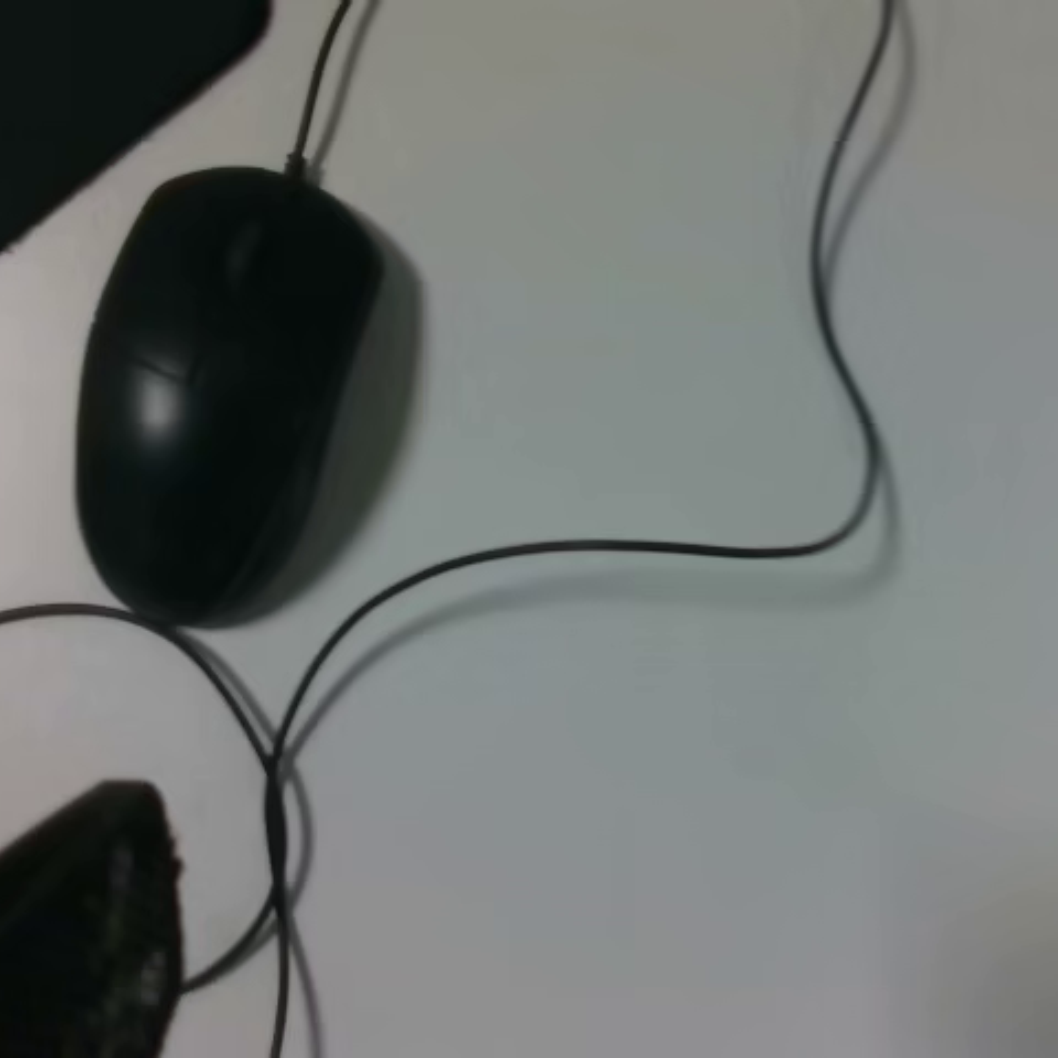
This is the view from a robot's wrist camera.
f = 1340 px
lens-to-black mouse distance: 319 mm
est. length of the black mouse: 111 mm
